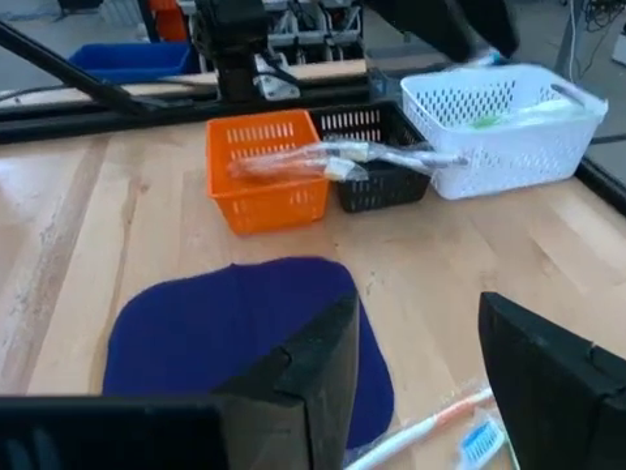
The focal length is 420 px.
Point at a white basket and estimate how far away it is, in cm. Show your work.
Pixel: (526, 156)
Opposite edges: (427, 138), (604, 114)
Size in the image = sqrt((604 - 427)^2 + (138 - 114)^2) = 179 px
Physical size: about 18.6 cm
Distance = focal length * physical size / size in the image = 420 * 18.6 / 179 = 43.6 cm
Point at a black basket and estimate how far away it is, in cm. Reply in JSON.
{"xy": [376, 123], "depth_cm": 52.5}
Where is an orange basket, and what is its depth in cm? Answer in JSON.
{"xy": [274, 203], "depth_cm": 38.8}
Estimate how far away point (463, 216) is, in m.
0.436
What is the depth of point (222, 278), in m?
0.361
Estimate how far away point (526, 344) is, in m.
0.077
